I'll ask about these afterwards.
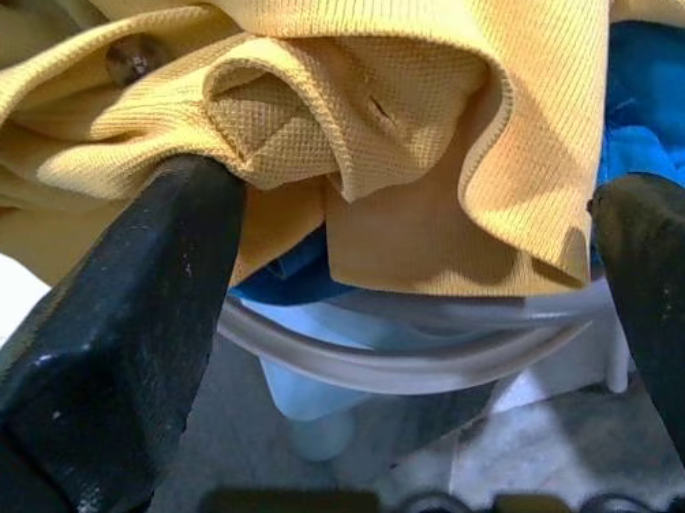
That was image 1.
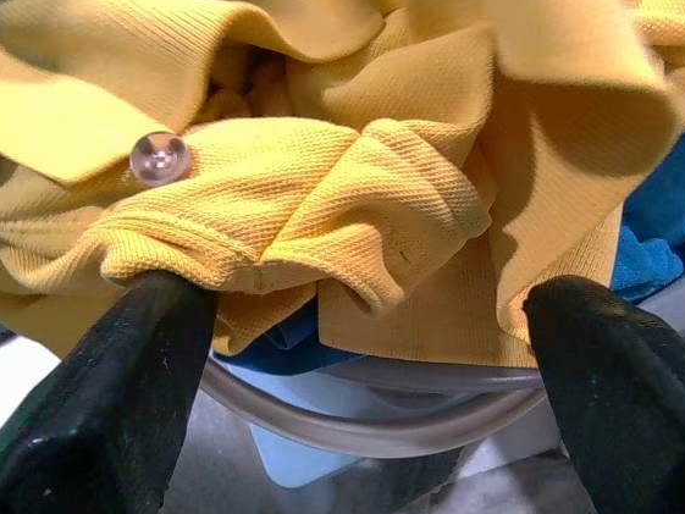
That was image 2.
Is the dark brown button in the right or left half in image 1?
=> left
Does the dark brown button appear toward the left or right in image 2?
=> left
